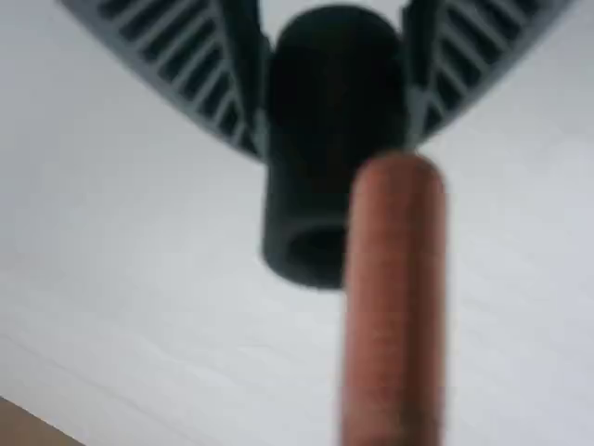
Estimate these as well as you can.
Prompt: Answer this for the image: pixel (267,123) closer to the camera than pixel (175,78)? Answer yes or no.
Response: No

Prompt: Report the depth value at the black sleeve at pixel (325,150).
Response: As far as I can tell, the black sleeve at pixel (325,150) is 8.7 cm from the camera.

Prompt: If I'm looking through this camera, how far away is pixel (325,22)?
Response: Along the camera's viewing axis, pixel (325,22) is 9.3 cm out.

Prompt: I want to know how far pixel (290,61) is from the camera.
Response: In camera coordinates, pixel (290,61) has a depth of 9.4 cm.

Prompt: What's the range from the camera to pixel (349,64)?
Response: Pixel (349,64) has a depth from the camera of 9.0 cm.

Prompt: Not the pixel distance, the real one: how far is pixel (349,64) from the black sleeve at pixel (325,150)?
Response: Going straight from pixel (349,64) to the black sleeve at pixel (325,150) covers 1.9 cm.

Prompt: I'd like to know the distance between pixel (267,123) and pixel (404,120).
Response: Between pixel (267,123) and pixel (404,120), the distance is 3.1 cm.

